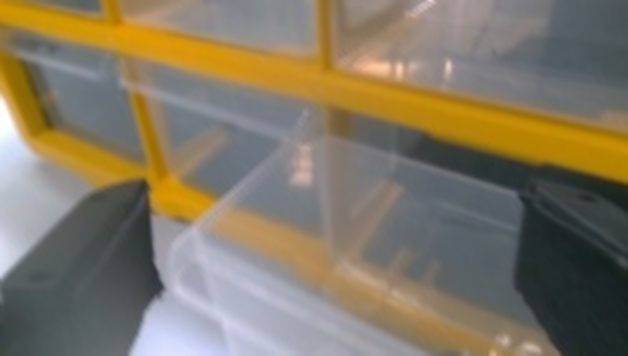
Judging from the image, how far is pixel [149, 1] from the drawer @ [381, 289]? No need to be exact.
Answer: Approx. 0.17 m
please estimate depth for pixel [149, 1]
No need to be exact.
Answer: Approx. 0.24 m
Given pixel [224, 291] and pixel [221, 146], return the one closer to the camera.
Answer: Pixel [224, 291]
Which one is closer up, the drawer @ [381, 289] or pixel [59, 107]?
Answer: The drawer @ [381, 289]
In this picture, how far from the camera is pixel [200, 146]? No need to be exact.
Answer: Approx. 0.28 m
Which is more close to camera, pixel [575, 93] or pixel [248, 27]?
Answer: Pixel [575, 93]
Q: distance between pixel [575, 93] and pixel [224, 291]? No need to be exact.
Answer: Approx. 0.11 m
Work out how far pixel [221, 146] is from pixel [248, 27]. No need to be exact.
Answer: Approx. 0.07 m
